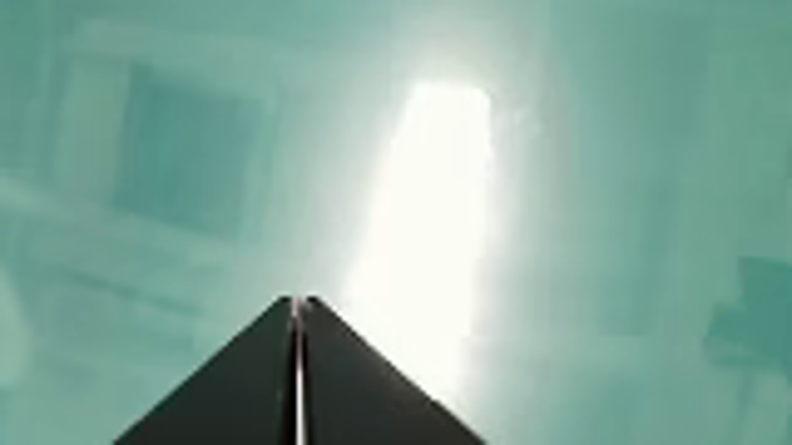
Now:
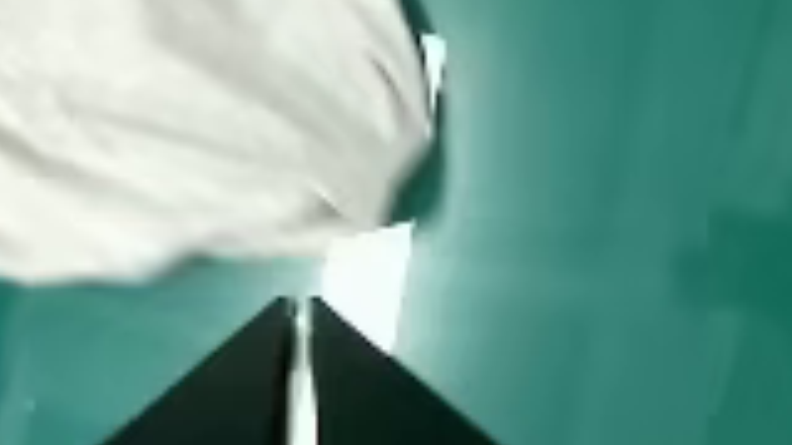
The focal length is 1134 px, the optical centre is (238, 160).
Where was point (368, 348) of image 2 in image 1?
on the gripper
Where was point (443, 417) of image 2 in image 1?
on the gripper
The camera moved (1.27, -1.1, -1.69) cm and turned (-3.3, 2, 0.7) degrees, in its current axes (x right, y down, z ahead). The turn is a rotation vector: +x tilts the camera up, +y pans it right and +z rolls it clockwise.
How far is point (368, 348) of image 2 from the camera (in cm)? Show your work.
Match in image 1: it moves with the camera, so can't triangulate
Estimated depth ≈ 14.4 cm
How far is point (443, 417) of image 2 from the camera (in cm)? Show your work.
Match in image 1: it moves with the camera, so can't triangulate
Estimated depth ≈ 12.3 cm
